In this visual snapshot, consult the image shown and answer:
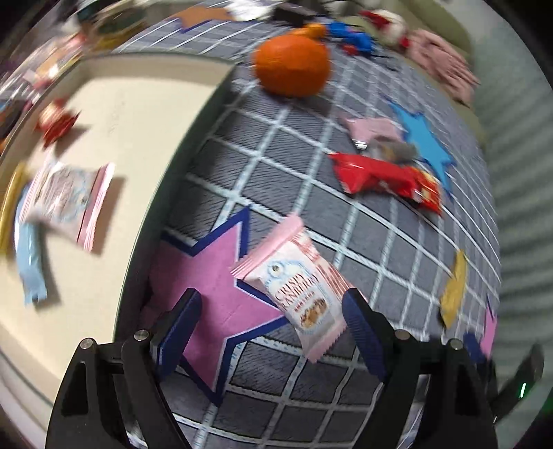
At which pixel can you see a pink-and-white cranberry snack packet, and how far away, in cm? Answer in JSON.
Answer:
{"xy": [294, 287], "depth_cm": 12.2}

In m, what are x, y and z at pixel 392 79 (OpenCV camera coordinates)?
(0.212, -0.275, 0.253)

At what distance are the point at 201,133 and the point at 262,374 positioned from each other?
0.162m

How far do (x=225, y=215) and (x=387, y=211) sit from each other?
5.34 inches

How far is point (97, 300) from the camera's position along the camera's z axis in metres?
0.093

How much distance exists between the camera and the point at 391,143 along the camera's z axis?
176mm

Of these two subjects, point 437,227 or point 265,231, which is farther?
point 437,227

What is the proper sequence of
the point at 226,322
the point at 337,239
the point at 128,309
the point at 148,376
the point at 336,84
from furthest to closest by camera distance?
1. the point at 336,84
2. the point at 337,239
3. the point at 226,322
4. the point at 128,309
5. the point at 148,376

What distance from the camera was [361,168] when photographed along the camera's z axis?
0.495 feet

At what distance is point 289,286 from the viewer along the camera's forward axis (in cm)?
12.2

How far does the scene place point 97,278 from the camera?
0.097 m

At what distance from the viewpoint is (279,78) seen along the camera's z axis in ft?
0.459

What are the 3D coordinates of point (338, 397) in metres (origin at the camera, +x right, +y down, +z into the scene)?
(0.049, 0.119, 0.119)

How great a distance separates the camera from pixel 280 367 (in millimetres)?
118

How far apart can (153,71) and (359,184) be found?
217mm

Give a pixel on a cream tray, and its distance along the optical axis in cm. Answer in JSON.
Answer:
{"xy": [145, 114], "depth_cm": 12.9}

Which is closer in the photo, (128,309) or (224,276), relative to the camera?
(128,309)

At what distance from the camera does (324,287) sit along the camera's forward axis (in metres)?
0.127

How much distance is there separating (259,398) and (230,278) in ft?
0.272
